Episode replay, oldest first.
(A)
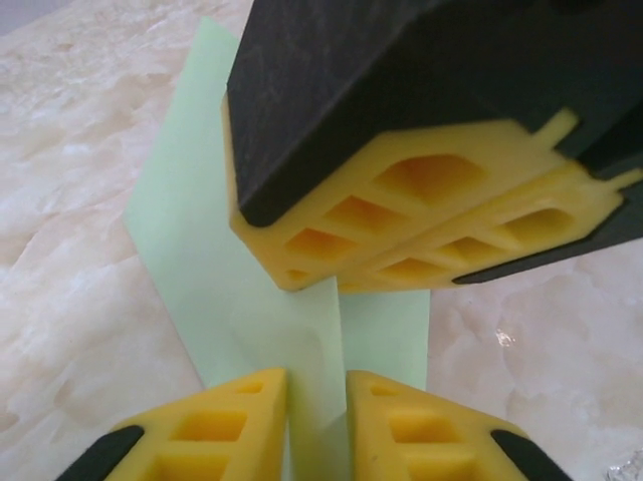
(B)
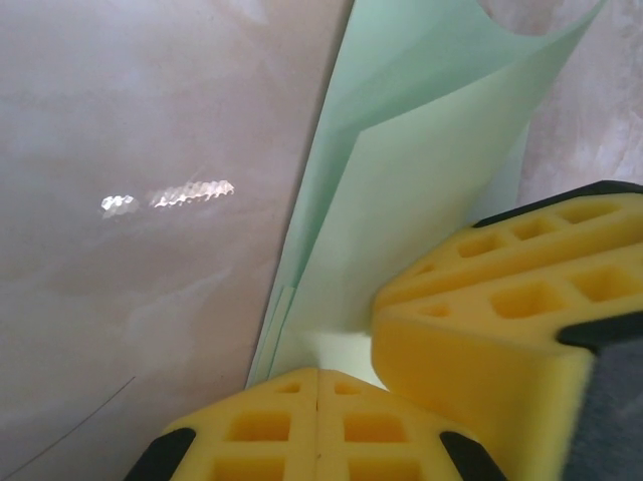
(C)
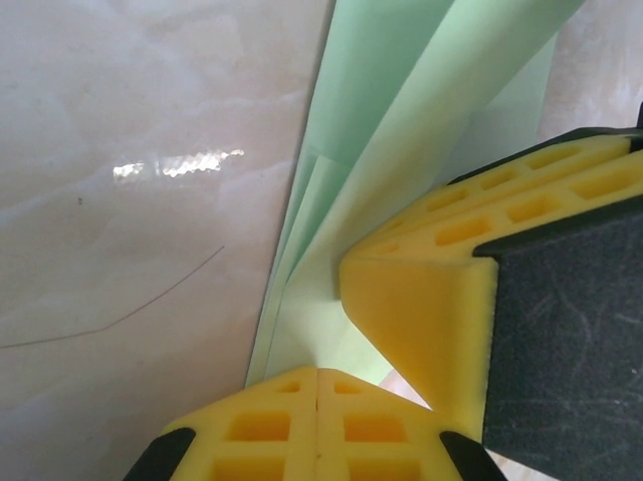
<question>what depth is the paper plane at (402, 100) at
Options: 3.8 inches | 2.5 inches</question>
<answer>3.8 inches</answer>
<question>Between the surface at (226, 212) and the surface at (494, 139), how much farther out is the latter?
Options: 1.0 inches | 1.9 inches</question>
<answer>1.9 inches</answer>
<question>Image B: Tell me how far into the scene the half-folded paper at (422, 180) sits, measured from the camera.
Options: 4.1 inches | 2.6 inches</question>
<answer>4.1 inches</answer>
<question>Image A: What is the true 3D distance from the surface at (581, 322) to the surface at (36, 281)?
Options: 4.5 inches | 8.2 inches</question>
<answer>8.2 inches</answer>
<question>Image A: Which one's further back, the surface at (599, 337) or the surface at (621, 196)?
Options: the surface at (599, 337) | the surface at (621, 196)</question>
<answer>the surface at (599, 337)</answer>
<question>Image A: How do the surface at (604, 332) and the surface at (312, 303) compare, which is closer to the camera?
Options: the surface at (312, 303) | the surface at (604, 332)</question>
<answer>the surface at (312, 303)</answer>
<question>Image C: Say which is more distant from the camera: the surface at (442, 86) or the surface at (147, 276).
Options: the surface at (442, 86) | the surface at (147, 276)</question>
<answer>the surface at (442, 86)</answer>
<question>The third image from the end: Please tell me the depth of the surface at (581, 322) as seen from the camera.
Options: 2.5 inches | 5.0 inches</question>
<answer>5.0 inches</answer>
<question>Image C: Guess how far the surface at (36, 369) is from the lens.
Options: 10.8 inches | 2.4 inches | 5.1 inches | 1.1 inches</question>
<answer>2.4 inches</answer>
